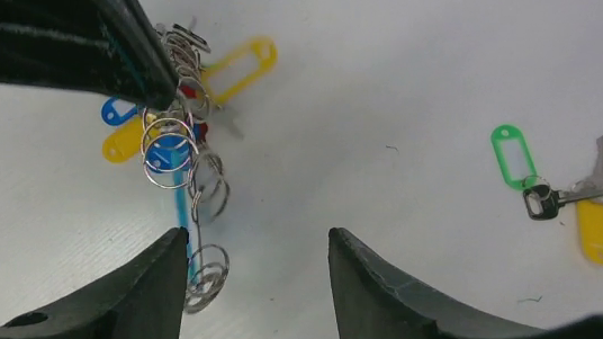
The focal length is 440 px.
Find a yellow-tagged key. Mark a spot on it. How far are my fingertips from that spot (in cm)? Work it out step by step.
Where the fingertips would meet: pixel (258, 236), depth: about 14.9 cm
Yellow-tagged key: pixel (593, 215), depth: about 29.3 cm
Ahead = object depth - fingertip depth = 29.3 - 14.9 = 14.4 cm
Right of the fingertips: about 22.4 cm
Down from the fingertips: about 0.3 cm
Total distance = sqrt(ahead^2 + right^2 + down^2) = sqrt(14.4^2 + 22.4^2 + 0.3^2) = 26.6 cm
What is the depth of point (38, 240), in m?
0.309
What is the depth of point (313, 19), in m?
0.341
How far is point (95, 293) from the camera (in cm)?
9.0
